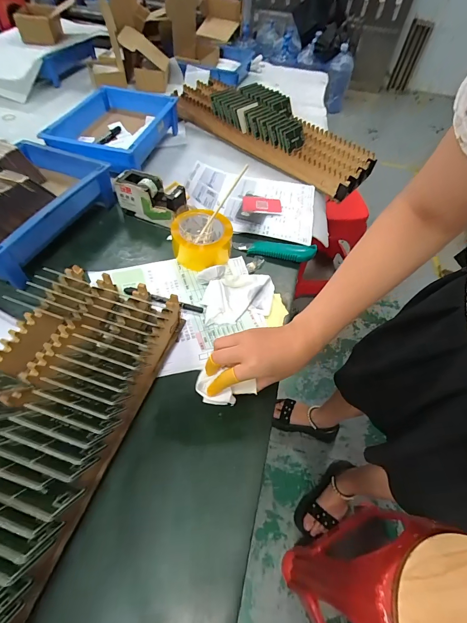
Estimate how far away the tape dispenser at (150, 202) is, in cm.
61.5
